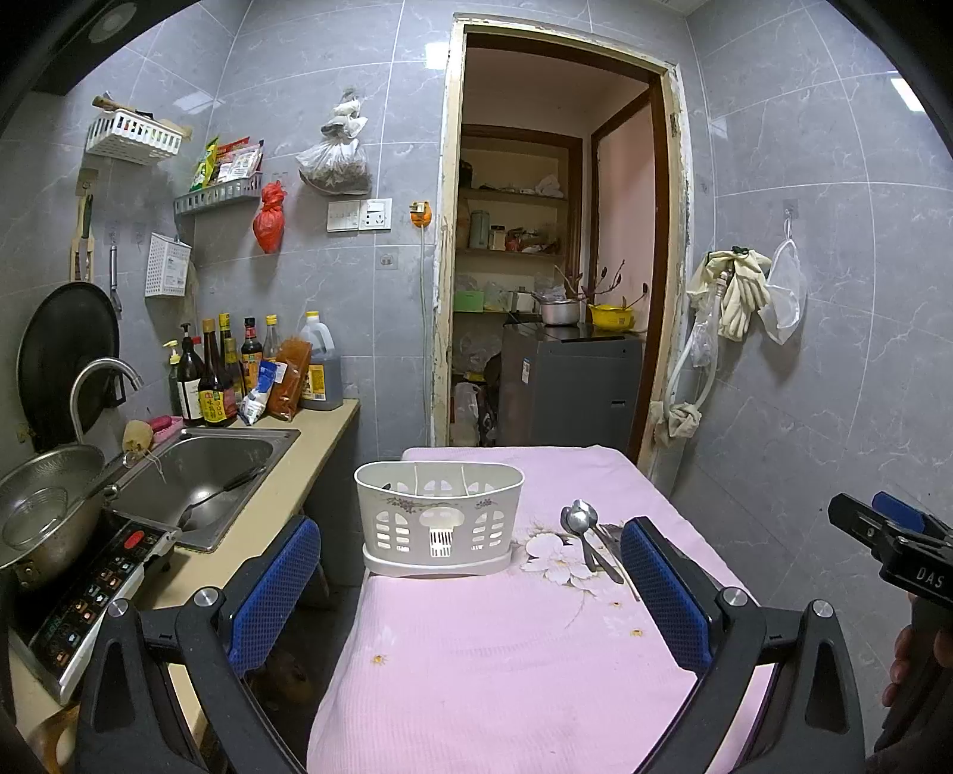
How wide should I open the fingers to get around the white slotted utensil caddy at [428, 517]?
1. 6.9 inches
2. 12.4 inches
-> 1
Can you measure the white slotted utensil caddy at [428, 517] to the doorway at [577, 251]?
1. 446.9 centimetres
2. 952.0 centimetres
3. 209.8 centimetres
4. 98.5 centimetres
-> 3
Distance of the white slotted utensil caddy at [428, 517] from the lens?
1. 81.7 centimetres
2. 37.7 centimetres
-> 2
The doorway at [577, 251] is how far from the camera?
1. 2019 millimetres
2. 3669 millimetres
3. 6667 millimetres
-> 1
